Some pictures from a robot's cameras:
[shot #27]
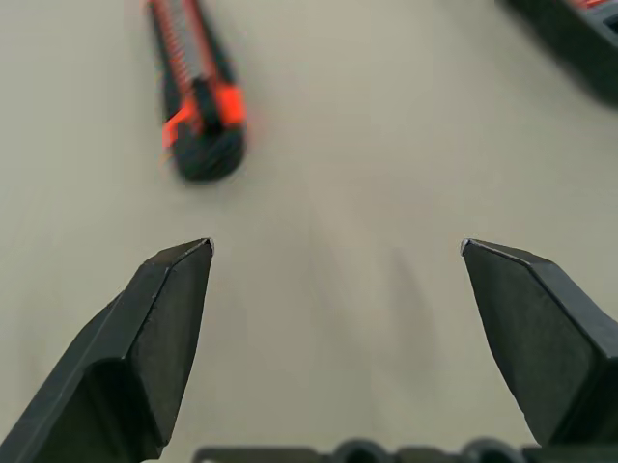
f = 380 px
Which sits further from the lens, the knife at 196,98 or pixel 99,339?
the knife at 196,98

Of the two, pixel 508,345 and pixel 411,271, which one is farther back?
pixel 411,271

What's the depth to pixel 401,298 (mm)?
about 156 millimeters

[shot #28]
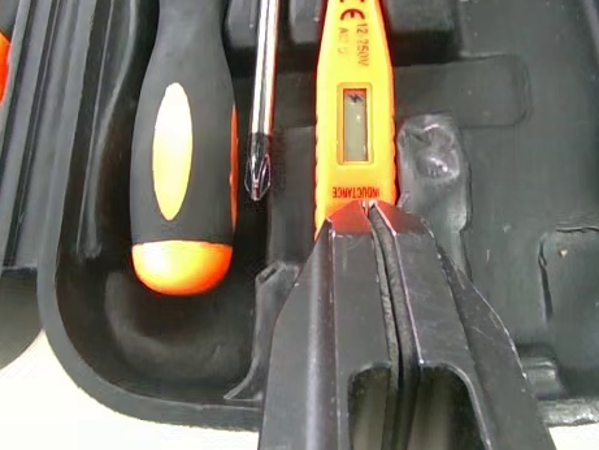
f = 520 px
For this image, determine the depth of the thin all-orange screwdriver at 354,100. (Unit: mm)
about 110 millimeters

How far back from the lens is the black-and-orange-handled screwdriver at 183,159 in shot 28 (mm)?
about 111 millimeters

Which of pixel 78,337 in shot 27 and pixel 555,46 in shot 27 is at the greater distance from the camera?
pixel 555,46 in shot 27

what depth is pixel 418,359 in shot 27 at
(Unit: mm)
about 144 millimeters

